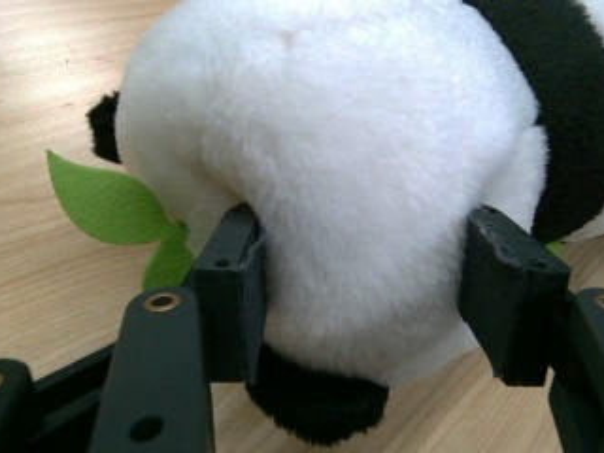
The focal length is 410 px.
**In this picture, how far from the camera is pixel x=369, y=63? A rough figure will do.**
10 cm

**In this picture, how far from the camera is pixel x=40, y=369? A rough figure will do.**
13 cm

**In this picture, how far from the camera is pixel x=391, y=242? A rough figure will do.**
9 cm

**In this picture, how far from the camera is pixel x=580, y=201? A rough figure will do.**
12 cm

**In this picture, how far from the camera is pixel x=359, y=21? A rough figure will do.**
10 cm

